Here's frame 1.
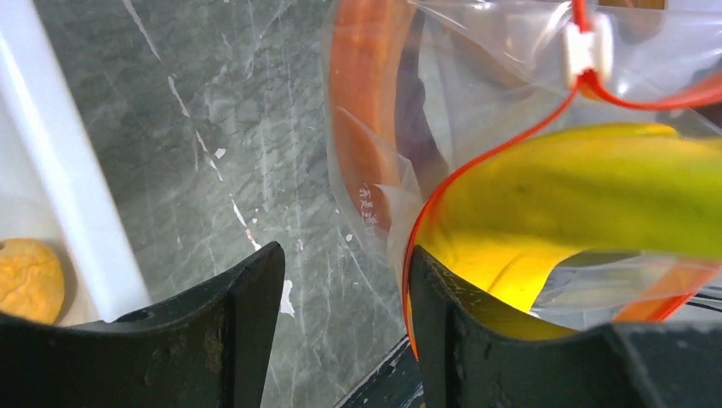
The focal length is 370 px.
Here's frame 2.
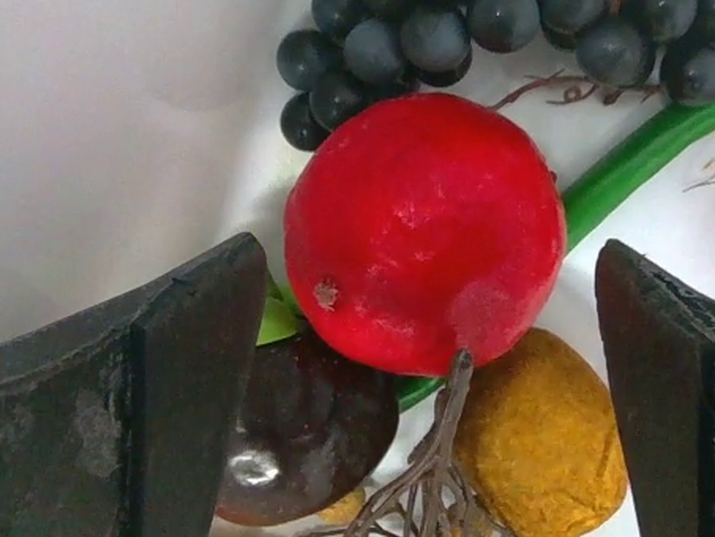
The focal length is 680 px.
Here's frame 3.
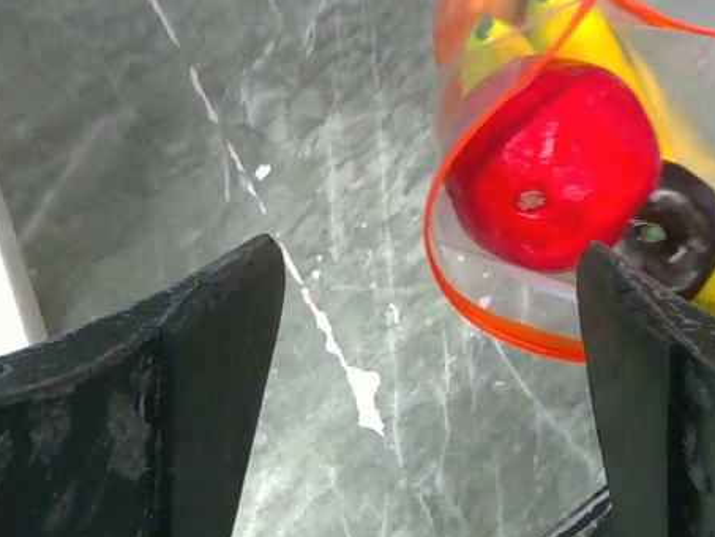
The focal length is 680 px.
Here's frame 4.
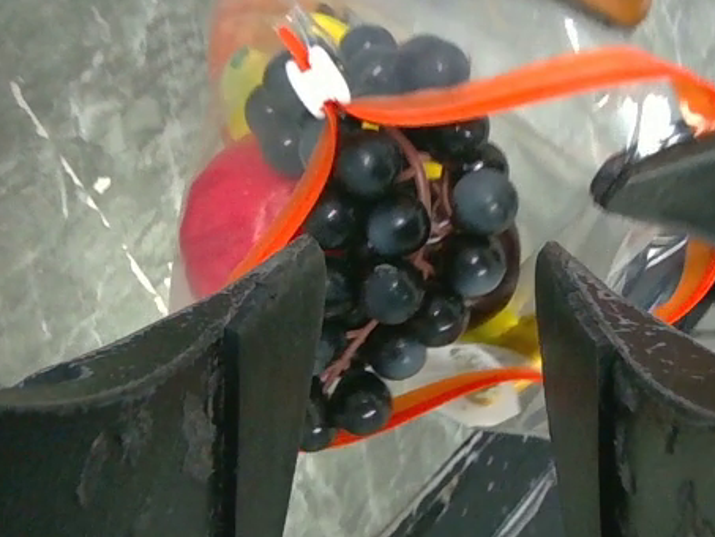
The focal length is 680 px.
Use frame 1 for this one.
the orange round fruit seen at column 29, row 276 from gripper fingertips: 6.4 in
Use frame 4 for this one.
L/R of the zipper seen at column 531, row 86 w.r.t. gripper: right
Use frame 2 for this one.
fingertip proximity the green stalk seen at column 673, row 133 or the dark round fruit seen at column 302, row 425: the dark round fruit
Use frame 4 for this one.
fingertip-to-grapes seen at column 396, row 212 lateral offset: 0.4 in left
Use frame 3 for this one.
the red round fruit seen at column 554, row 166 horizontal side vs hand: right
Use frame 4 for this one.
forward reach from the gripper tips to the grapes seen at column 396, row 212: 1.0 in
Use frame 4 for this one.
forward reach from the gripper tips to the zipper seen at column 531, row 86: 1.7 in
